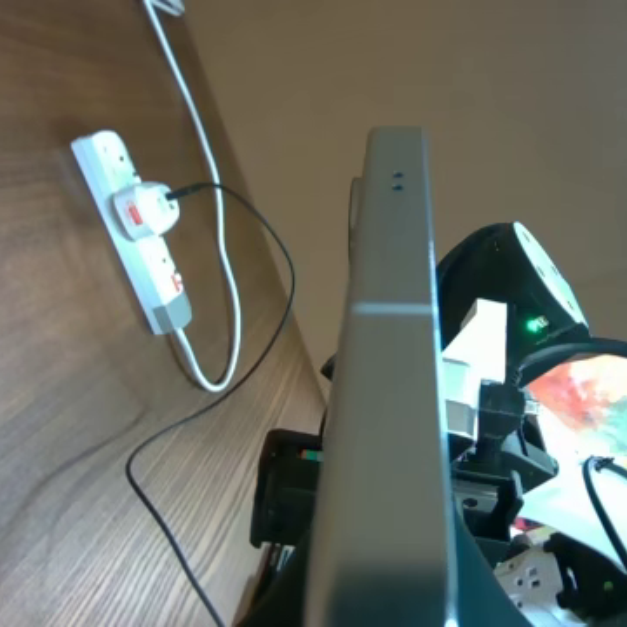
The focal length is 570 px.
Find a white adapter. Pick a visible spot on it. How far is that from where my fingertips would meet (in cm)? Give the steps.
Where the fingertips would meet: at (389, 515), depth ≈ 9.5 cm
White adapter: at (140, 215), depth ≈ 51.9 cm
Forward = object depth - fingertip depth = 51.9 - 9.5 = 42.4 cm
Right of the fingertips ≈ -23.4 cm
Down from the fingertips ≈ -12.6 cm
Straight-line distance = √(forward² + right² + down²) = √(42.4² + (-23.4)² + (-12.6)²) = 50.0 cm
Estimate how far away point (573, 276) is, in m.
0.948
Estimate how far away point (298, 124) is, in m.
0.887
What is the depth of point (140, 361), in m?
0.541
